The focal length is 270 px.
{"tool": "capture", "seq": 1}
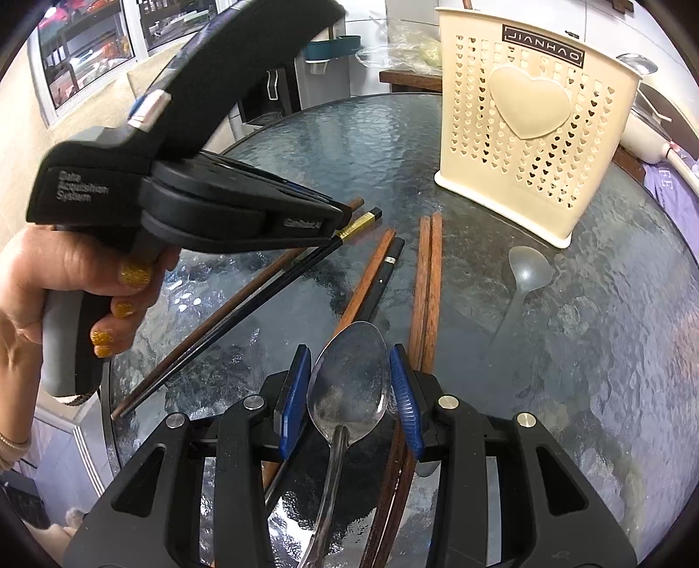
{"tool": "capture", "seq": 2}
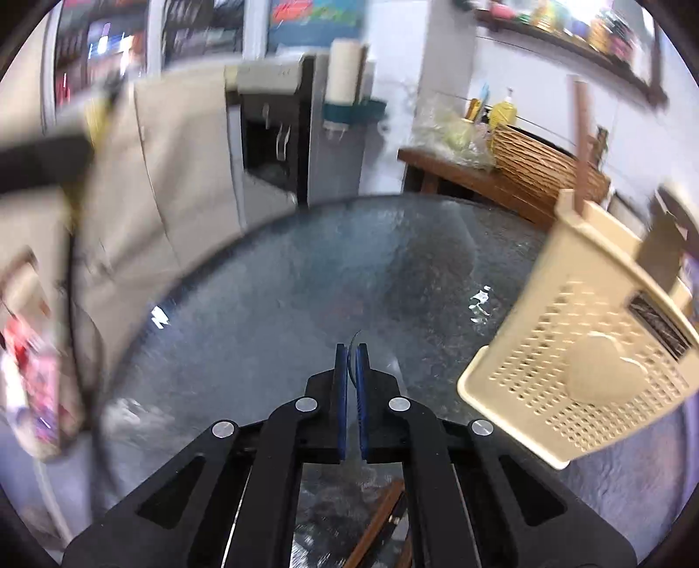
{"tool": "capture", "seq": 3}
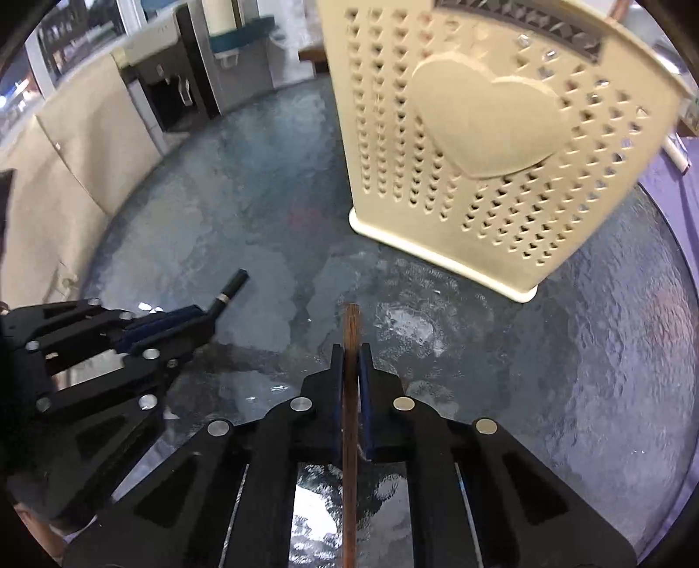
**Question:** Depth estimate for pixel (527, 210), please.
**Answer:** Pixel (527, 210) sits about 3.4 in away.

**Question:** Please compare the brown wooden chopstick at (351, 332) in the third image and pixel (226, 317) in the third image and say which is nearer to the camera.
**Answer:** The nearer one is the brown wooden chopstick at (351, 332) in the third image.

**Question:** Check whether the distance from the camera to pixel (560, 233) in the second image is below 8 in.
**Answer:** Yes

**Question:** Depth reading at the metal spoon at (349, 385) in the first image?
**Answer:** Maybe 4.0 in.

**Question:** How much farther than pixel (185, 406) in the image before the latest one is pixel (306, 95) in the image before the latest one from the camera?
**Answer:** Pixel (306, 95) in the image before the latest one is farther by 14.8 in.

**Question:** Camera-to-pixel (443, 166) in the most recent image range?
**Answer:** 3.7 in, roughly.

